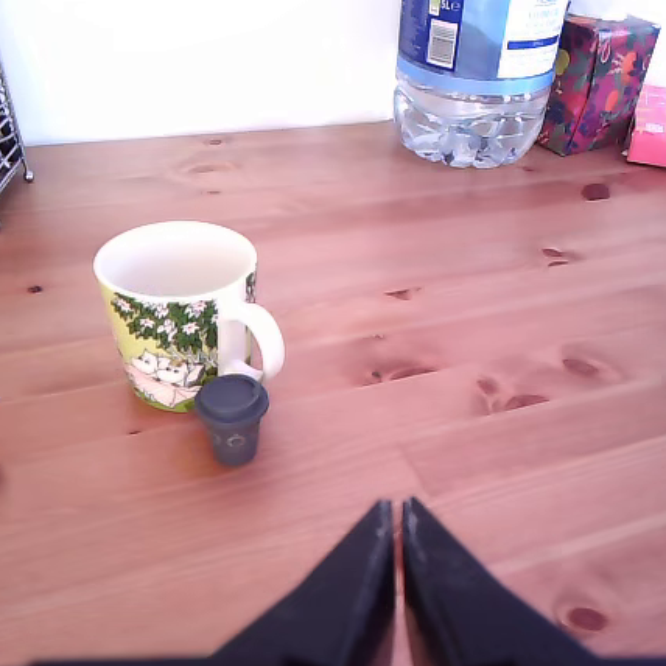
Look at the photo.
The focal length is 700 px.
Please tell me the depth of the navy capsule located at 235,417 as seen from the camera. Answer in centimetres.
The estimated depth of the navy capsule located at 235,417 from the camera is 31.1 centimetres.
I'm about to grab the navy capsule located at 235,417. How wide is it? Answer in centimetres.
A gripper closing on the navy capsule located at 235,417 needs an opening of about 2.9 centimetres.
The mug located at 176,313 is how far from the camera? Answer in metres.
Measured from the camera, the mug located at 176,313 is 0.317 metres away.
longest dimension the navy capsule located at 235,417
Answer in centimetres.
The maximum extent of the navy capsule located at 235,417 is roughly 4.2 centimetres.
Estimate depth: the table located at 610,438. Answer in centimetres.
The z-distance from the camera to the table located at 610,438 is 37.6 centimetres.
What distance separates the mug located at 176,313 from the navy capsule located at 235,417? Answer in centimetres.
The distance separating the mug located at 176,313 and the navy capsule located at 235,417 is roughly 5.5 centimetres.
